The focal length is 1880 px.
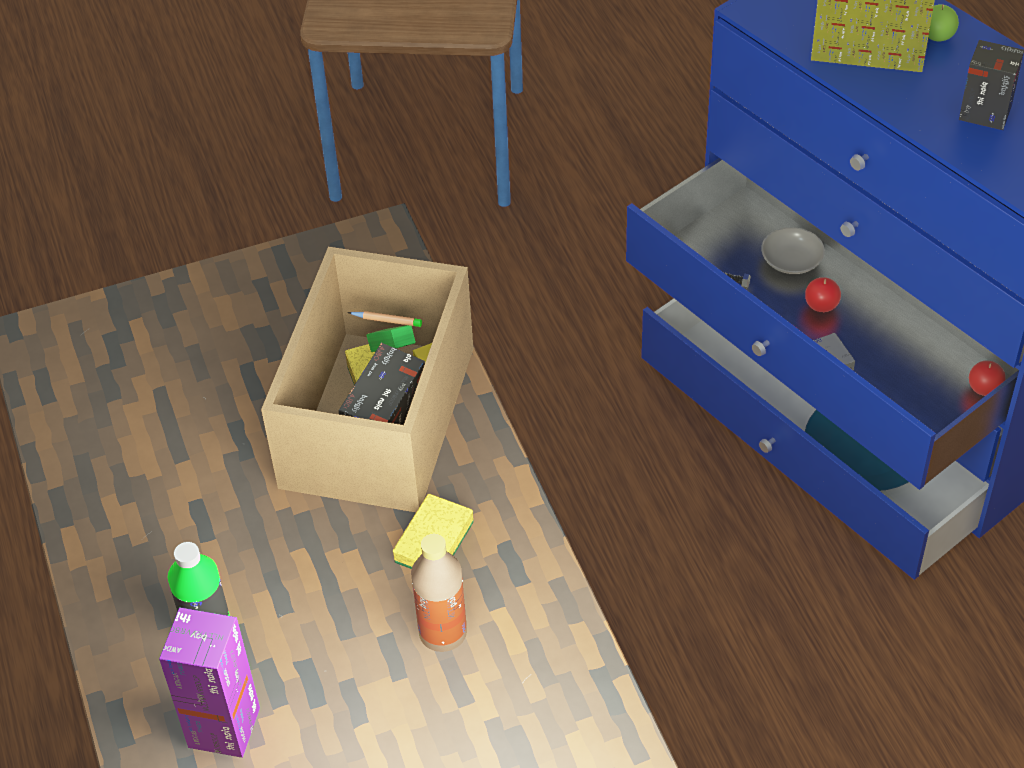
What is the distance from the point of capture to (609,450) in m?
3.737

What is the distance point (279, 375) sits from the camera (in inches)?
97.34

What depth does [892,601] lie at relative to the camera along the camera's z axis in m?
3.486

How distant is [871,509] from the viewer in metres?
3.489

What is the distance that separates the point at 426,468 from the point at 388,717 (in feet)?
1.188

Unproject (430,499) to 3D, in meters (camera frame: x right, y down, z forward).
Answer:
(-0.109, 0.154, 2.510)

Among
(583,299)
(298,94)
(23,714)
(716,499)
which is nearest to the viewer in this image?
(23,714)

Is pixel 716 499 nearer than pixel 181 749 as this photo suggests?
No

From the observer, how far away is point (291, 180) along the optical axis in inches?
168.09

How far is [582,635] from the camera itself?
239.8 cm

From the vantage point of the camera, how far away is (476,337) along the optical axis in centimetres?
394.3

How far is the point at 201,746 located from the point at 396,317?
2.138 feet

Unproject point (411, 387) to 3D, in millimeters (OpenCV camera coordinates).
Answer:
(-135, 5, 2521)

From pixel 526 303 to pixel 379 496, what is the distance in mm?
1527

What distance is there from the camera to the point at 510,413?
3.807m

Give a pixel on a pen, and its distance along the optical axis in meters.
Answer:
(388,318), 2.602 meters

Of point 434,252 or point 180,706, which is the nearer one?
point 180,706

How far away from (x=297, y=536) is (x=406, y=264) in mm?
403
